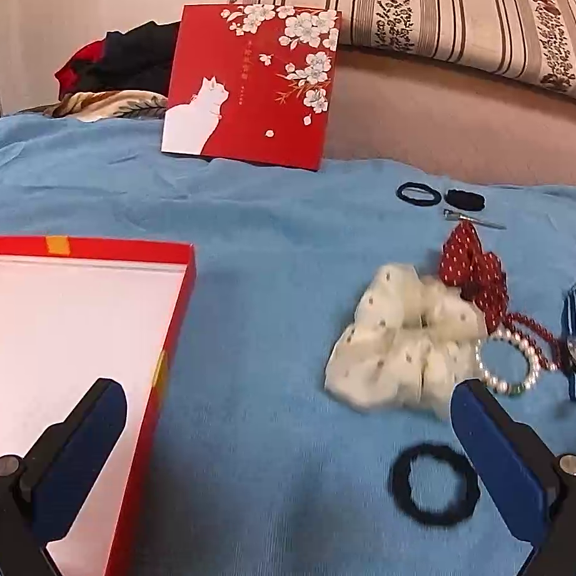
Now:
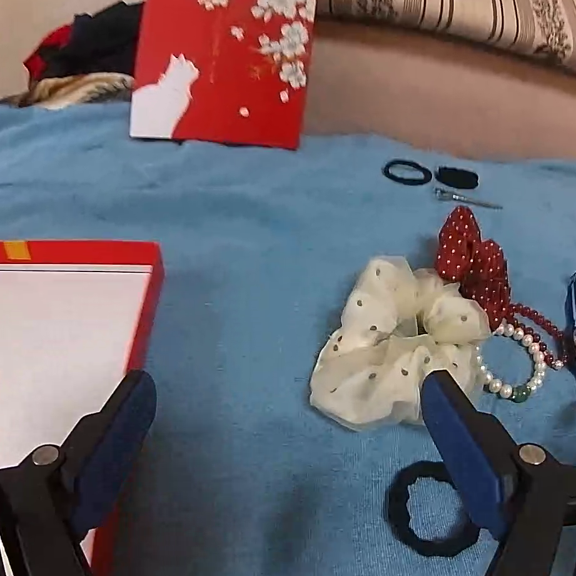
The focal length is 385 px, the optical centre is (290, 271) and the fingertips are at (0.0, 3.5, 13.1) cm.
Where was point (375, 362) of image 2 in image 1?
[383, 351]
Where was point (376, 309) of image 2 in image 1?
[385, 307]
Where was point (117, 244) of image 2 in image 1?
[155, 245]
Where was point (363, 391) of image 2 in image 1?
[371, 376]
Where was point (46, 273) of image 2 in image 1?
[85, 268]
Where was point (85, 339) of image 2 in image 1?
[123, 327]
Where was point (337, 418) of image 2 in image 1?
[347, 400]
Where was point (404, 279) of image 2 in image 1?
[411, 283]
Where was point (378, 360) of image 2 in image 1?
[385, 349]
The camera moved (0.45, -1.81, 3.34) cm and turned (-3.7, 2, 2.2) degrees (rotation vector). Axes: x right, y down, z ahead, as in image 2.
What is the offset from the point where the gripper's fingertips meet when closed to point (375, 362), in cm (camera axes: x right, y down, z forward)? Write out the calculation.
Match in image 1: (383, 351)
Lens distortion: small
With the camera's turn undone = (383, 351) rotated by (3.7, -2, -2.2) degrees = (370, 322)
Disparity in y = 322 - 362 = -40 px
Pixels from centre = 322 - 271 = 51 px
Depth = (focal length × move down - pixels from centre × move ahead) / disparity = (385 × (-1.81) - 51 × 3.34) / (-40) = (-696.85 - 170.34) / (-40) = -867.19 / (-40) = 21.7 cm
Right of the camera ≈ 5.0 cm
Down from the camera ≈ 5.3 cm
Offset = (right, down, depth) - fingertips = (5.0, 5.3, 21.7) - (0.0, 3.5, 13.1) = (5.0, 1.8, 8.6) cm
Between the fingers? no
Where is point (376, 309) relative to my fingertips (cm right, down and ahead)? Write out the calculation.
Match in image 1: (385, 307)
Lens distortion: small
With the camera's turn undone = (385, 307) rotated by (3.7, -2, -2.2) degrees = (371, 278)
Disparity in y = 278 - 309 = -31 px
Pixels from centre = 278 - 271 = 7 px
Depth = (focal length × move down - pixels from centre × move ahead) / disparity = (385 × (-1.81) - 7 × 3.34) / (-31) = (-696.85 - 23.38) / (-31) = -720.23 / (-31) = 23.2 cm
Right of the camera = (x - centre x) × depth / focal length = (376 - 290) × 23.2 / 385 = 5.2 cm
Down from the camera = (y - centre y) × depth / focal length = (309 - 271) × 23.2 / 385 = 2.3 cm
Offset = (right, down, depth) - fingertips = (5.2, 2.3, 23.2) - (0.0, 3.5, 13.1) = (5.2, -1.2, 10.1) cm
Between the fingers? no
